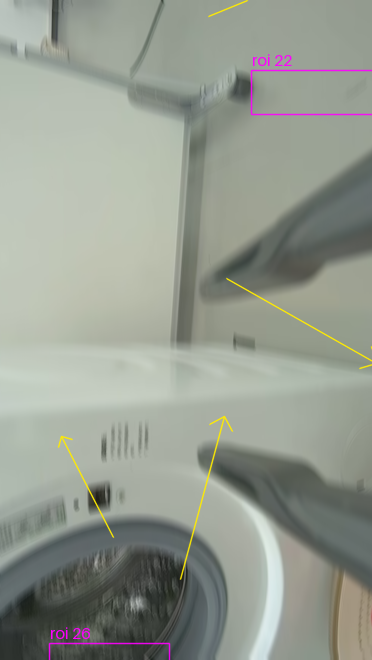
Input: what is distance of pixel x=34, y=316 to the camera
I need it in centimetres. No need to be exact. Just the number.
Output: 88
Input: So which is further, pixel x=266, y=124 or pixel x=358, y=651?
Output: pixel x=266, y=124
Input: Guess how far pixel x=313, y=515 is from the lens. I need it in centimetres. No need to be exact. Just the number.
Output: 7
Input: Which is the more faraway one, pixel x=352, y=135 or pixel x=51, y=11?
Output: pixel x=51, y=11
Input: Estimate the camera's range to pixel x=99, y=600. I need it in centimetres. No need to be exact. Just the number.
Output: 70
